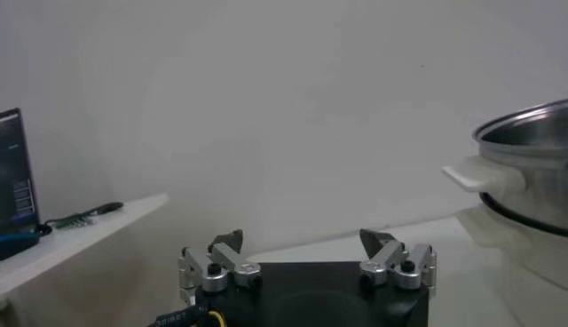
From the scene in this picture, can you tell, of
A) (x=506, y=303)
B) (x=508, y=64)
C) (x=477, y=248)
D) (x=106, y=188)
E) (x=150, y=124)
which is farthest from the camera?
(x=106, y=188)

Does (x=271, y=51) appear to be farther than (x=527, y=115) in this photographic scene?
Yes

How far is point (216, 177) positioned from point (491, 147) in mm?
562

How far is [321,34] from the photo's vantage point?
594mm

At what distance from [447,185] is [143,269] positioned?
79.5cm

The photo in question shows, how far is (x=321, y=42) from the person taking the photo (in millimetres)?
597

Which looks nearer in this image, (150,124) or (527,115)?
(527,115)

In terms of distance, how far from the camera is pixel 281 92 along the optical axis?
0.633 meters

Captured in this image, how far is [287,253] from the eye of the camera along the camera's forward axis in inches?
25.97

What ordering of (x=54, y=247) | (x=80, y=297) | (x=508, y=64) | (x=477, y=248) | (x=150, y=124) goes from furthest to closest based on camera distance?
(x=80, y=297), (x=150, y=124), (x=508, y=64), (x=477, y=248), (x=54, y=247)

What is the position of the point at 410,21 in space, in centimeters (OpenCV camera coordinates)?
(24.0, -28.0, 56.2)

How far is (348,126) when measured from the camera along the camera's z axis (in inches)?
24.63

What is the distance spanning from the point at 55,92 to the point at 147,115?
256mm

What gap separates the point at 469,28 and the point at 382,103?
205mm

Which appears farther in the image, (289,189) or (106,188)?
(106,188)

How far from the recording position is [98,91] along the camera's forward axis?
0.704 metres

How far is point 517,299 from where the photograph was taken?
311 millimetres

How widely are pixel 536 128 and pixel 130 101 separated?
0.776 m

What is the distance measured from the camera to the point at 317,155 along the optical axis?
25.61 inches

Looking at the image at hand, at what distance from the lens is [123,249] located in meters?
0.790

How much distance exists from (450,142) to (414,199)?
0.140 meters

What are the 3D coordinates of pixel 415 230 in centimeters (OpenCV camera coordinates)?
(27.1, 13.5, 61.0)

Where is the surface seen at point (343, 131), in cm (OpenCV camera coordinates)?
(12.3, -7.6, 63.0)
